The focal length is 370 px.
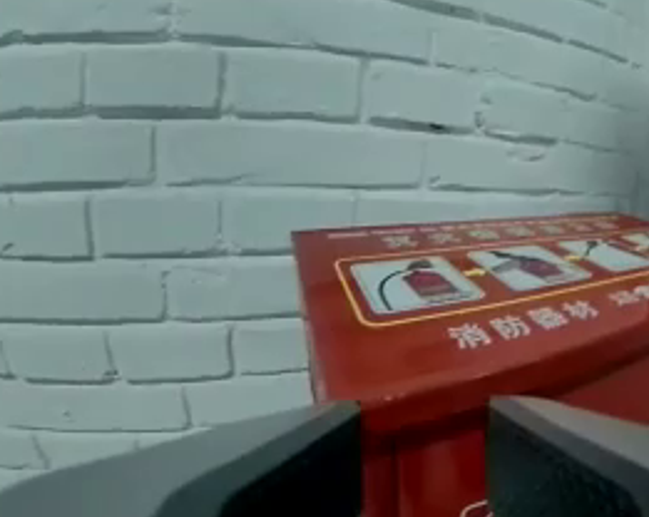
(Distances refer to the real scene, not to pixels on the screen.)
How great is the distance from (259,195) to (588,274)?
0.880ft

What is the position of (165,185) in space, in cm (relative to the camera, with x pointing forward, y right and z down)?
(32.0, -13.9, -6.0)

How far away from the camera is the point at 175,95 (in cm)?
29.8

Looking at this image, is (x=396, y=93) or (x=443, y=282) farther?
(x=396, y=93)

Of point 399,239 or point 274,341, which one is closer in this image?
point 399,239

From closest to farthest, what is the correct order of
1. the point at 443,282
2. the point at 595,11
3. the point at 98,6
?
the point at 443,282, the point at 98,6, the point at 595,11

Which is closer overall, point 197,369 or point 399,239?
point 399,239

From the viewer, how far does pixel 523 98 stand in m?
0.340

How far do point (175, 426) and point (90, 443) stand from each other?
0.104 metres

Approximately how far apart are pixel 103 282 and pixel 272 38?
0.865 feet

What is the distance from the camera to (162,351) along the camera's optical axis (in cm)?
36.6

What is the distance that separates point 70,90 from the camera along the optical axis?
28.3 cm

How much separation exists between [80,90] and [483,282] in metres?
0.347

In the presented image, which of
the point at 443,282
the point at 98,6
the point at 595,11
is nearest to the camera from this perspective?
the point at 443,282

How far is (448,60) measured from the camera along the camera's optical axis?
12.52 inches

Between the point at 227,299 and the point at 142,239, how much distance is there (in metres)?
0.093

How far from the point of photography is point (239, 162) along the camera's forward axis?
324 millimetres

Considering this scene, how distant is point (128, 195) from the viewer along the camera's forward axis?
0.318 meters

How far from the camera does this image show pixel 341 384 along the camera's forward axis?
0.458 ft

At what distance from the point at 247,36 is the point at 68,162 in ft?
0.619

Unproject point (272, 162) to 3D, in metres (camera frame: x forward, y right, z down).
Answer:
(0.327, -0.047, -0.083)

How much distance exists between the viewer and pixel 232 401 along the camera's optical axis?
1.295 ft

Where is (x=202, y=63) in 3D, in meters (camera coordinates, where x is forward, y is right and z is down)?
(0.293, -0.108, -0.160)
